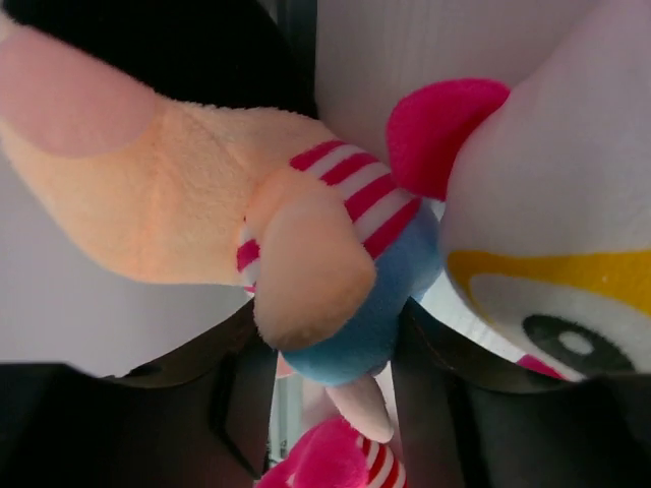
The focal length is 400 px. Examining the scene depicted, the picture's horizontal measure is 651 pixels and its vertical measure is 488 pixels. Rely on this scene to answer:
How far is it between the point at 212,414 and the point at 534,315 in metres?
0.065

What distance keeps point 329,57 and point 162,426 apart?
5.23 inches

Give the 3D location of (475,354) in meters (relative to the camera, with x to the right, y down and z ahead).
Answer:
(0.030, 0.023, 0.081)

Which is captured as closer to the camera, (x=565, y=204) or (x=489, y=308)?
(x=565, y=204)

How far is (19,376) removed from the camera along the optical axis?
0.111 ft

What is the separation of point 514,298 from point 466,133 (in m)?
0.040

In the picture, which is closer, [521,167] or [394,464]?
[521,167]

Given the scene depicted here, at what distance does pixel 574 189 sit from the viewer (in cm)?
6.6

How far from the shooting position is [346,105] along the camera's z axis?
0.152m

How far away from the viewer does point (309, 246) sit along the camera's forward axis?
0.095 metres

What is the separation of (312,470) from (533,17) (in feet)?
0.745

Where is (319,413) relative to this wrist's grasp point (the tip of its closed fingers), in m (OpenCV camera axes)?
(-0.009, 0.102, 0.134)

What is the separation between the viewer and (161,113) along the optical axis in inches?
4.72

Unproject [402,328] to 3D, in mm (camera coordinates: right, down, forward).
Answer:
(20, 23, 111)

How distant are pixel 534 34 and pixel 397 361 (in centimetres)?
10.5

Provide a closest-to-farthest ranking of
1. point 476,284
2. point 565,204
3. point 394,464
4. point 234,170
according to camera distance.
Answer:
point 565,204 < point 476,284 < point 234,170 < point 394,464

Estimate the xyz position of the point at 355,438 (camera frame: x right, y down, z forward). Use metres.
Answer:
(0.015, 0.118, 0.240)

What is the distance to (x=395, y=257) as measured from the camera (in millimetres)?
113

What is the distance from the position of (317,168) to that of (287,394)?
0.217 m

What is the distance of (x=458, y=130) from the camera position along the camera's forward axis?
0.097m

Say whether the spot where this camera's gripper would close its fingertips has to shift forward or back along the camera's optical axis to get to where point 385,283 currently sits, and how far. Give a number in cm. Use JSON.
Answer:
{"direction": "back", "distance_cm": 3.8}

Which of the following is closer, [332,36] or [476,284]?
[476,284]

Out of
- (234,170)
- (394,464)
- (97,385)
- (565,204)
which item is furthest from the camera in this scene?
(394,464)

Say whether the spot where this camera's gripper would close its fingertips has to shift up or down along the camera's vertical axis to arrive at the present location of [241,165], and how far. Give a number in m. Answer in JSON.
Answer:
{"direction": "up", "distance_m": 0.044}

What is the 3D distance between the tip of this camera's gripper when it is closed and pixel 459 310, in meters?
0.064

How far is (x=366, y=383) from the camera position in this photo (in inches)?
4.64

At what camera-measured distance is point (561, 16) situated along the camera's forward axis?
11.1 centimetres
